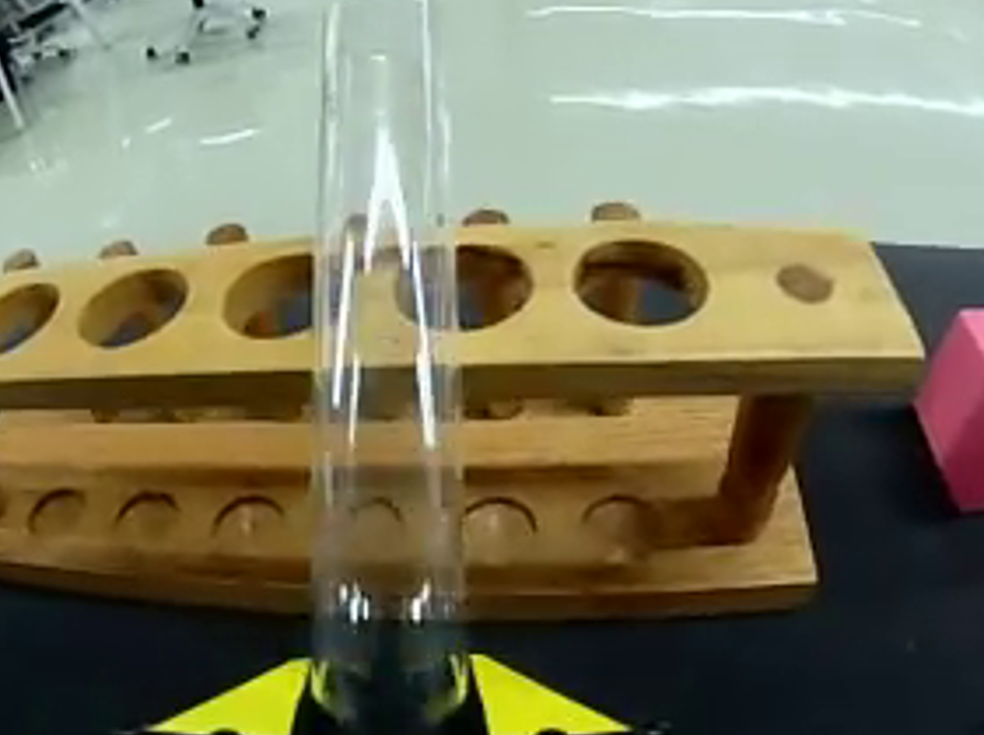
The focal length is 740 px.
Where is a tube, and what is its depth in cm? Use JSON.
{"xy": [390, 677], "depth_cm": 9.3}
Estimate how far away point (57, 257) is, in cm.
188.1
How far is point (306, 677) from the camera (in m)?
0.100
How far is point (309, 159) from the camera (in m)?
2.031
